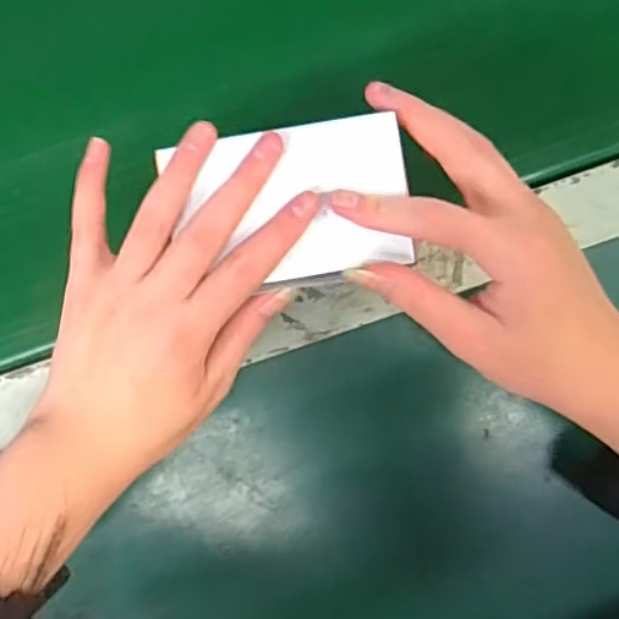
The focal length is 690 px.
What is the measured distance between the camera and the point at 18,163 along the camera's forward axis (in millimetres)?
389

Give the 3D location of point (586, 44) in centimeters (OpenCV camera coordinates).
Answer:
(15.0, -14.8, 37.1)

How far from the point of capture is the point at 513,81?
1.196 ft

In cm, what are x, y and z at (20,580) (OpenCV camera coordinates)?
(-10.9, 9.9, 26.1)

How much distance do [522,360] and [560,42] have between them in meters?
0.196

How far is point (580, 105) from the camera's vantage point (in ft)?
1.204

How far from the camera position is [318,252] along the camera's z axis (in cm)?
27.8

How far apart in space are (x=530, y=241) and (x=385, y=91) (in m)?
0.083

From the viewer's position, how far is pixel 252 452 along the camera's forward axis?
0.379 meters

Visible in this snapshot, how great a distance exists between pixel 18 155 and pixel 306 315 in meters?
0.193

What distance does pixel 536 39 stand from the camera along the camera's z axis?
1.203 feet

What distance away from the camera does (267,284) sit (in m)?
0.276

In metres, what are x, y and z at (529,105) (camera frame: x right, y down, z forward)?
(0.116, -0.112, 0.365)

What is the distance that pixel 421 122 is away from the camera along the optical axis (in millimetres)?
270

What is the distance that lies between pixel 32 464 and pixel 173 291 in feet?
0.296

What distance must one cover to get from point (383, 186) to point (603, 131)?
0.167 m

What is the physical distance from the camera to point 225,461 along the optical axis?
37.9cm
